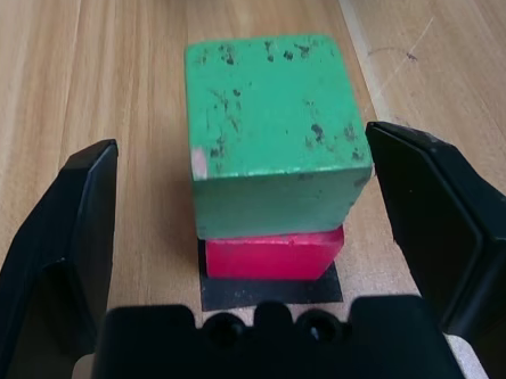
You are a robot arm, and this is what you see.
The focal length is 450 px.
Hey, how wide's the green block at (280, 151) (millimeters)? Number only.
Answer:
39
If I drew a straight line from the green block at (280, 151) to the red block at (283, 256), how long would it be (millimeters)? Number only.
Answer:
51
Which of the two, the red block at (283, 256) or the green block at (280, 151), is further from the camera?
Answer:
red block
